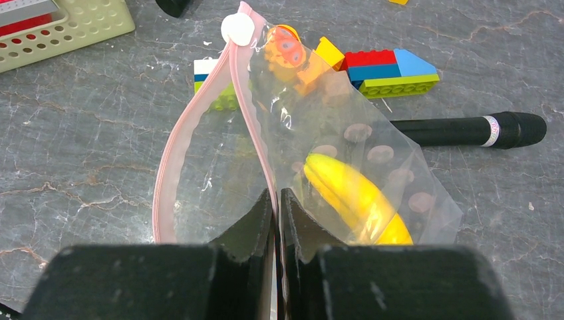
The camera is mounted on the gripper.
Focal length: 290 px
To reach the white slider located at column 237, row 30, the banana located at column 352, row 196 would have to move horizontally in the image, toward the left.
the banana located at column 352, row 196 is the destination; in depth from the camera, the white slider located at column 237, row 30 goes farther
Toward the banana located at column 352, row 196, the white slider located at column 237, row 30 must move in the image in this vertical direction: down.
